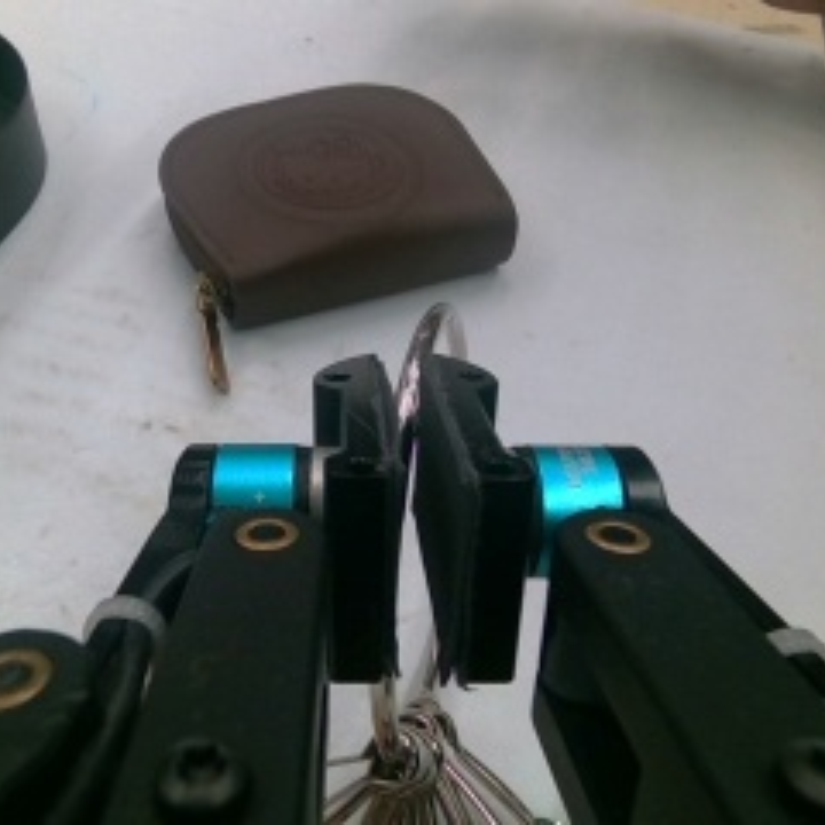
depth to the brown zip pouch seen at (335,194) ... 0.233 meters.
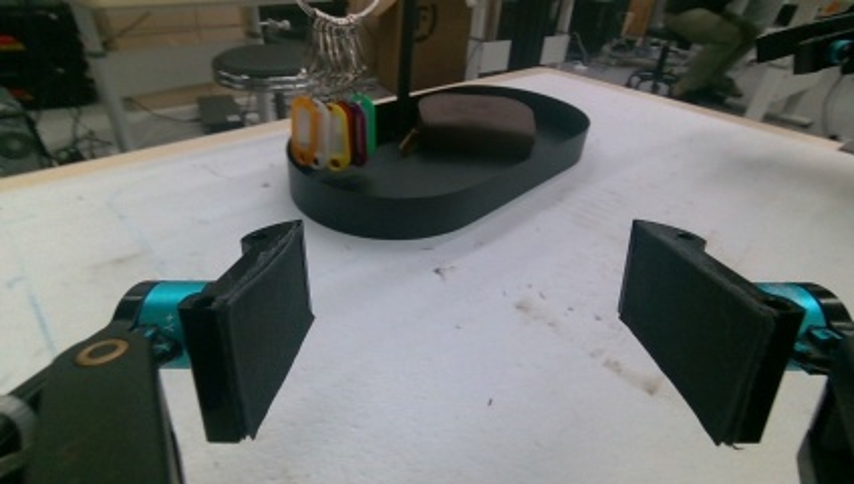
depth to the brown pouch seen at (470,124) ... 0.380 meters.
